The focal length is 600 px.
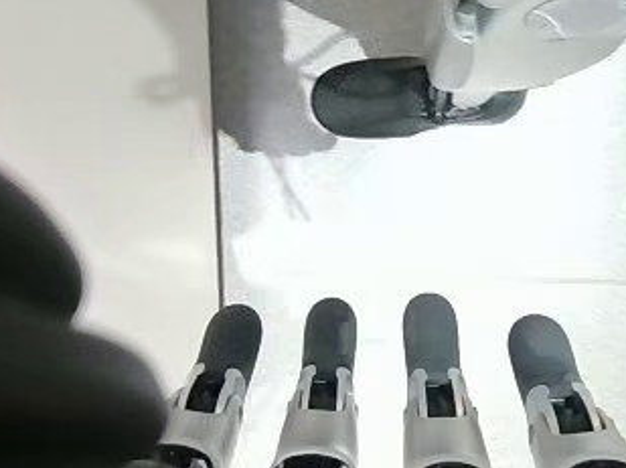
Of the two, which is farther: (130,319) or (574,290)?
(574,290)

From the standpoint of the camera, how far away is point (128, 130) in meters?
0.353

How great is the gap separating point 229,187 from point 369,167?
127 mm

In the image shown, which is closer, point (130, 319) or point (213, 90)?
point (130, 319)

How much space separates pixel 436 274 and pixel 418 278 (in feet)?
0.055

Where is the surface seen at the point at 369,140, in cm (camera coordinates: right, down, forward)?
(5.0, -8.0, 54.6)

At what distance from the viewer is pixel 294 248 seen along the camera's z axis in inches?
22.04

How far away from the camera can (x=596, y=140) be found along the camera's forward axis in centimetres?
52.3

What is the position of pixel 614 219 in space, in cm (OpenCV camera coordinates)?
(26.2, -1.2, 52.5)

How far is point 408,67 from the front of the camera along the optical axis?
501mm

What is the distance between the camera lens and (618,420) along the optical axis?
1.764 ft

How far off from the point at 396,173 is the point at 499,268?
0.127m

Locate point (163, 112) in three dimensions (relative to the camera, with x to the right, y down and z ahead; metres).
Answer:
(-0.095, -0.076, 0.403)

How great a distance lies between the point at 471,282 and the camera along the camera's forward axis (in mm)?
546

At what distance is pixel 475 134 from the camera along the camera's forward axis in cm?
53.6

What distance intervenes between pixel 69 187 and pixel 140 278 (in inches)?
3.50

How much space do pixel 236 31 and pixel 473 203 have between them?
251 mm

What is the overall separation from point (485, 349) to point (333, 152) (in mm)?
228

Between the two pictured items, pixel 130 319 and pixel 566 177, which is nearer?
pixel 130 319

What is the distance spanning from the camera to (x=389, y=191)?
547 millimetres

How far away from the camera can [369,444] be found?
570 mm
